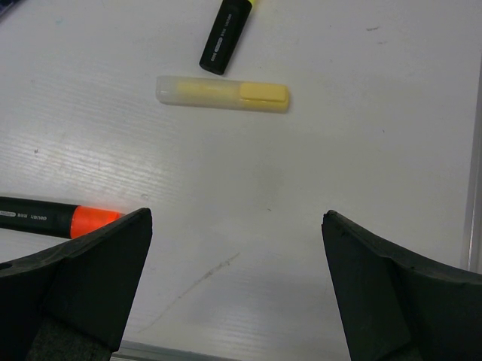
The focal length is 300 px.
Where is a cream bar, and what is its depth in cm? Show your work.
Pixel: (222, 93)
Edges: (155, 89), (290, 99)
Size in the image = sqrt((290 - 155)^2 + (99 - 89)^2) = 135 px
Physical size ≈ 12.1 cm
Distance = focal length * physical size / size in the image = 300 * 12.1 / 135 = 26.9 cm
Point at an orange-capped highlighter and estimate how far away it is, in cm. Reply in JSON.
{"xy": [60, 218], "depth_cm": 23.2}
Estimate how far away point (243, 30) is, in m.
0.281
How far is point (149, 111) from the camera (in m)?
0.263
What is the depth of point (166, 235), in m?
0.253
